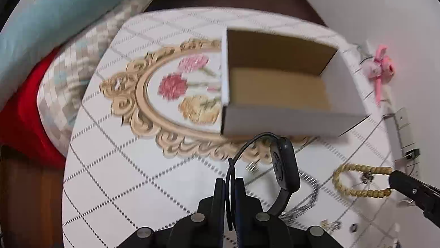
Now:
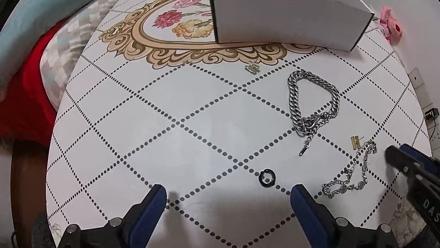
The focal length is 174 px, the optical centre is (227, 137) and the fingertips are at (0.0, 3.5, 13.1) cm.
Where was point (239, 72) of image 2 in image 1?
[241, 171]
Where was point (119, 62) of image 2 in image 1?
[127, 135]
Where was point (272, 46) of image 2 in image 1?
[271, 142]
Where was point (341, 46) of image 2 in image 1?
[332, 134]
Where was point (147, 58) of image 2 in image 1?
[157, 140]
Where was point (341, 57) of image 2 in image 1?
[330, 144]
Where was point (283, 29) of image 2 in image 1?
[284, 128]
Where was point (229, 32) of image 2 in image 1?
[236, 130]
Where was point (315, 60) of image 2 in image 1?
[307, 153]
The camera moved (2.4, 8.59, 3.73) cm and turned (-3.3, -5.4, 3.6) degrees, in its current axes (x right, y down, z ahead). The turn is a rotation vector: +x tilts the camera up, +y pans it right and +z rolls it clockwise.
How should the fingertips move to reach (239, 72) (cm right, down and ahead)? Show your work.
In image 1: (241, 171)
Lens distortion: small
Corrected for the turn = (241, 171) rotated by (3.3, 5.4, -3.6) degrees = (259, 160)
Parallax in y = 160 - 72 = 88 px
Pixels from centre = 160 - 137 = 23 px
Depth = (focal length * move down - pixels from centre * move ahead) / parallax = (174 * 8.59 - 23 * 3.73) / 88 = (1494.66 - 85.79) / 88 = 1408.87 / 88 = 16.0 cm
Right of the camera: about 1.2 cm
Down from the camera: about -6.2 cm
From the fingertips = (right, down, depth) - fingertips = (1.2, -6.2, 16.0) - (0.0, 3.5, 13.1) = (1.2, -9.7, 2.9) cm
Between the fingers? no
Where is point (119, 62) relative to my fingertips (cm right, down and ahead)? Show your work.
In image 1: (127, 135)
Lens distortion: too large to triangulate
Estimated depth: about 17.0 cm
Right of the camera: about -13.4 cm
Down from the camera: about -9.3 cm
From the fingertips = (right, down, depth) - fingertips = (-13.4, -9.3, 17.0) - (0.0, 3.5, 13.1) = (-13.4, -12.8, 3.9) cm
Between the fingers? no
